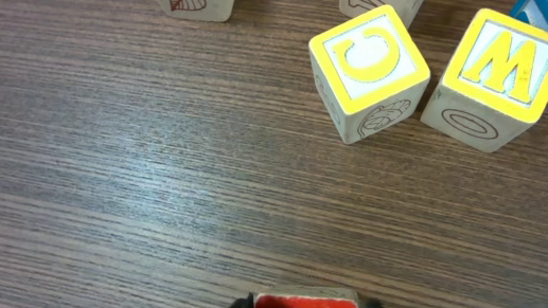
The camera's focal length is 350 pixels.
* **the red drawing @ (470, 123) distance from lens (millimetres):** 114
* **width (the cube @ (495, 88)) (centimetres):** 3.0
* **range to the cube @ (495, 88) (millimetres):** 101
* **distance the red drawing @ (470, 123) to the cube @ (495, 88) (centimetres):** 1.5
